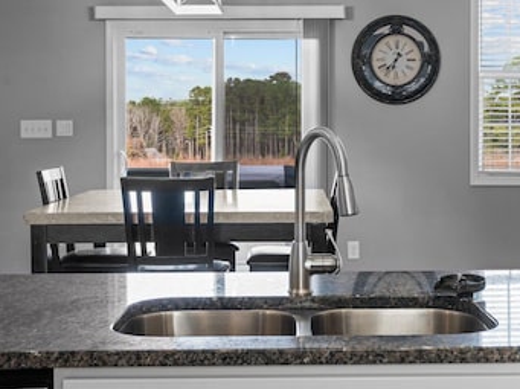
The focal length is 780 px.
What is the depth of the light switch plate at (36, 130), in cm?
537.5
